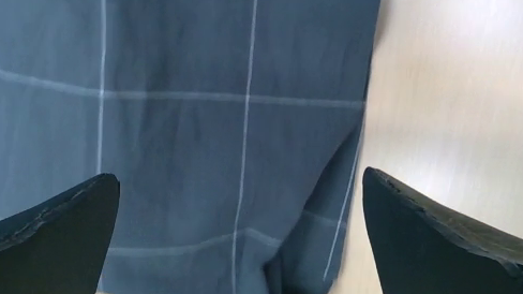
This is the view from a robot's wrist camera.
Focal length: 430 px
Tell me whether the pinched grey cloth at (212, 56) is left or right of the end effector.
=> Easy: left.
Forward distance along the gripper's axis, fingertips to the pinched grey cloth at (212, 56)? Report lengths in cm.
=> Roughly 12.1cm.
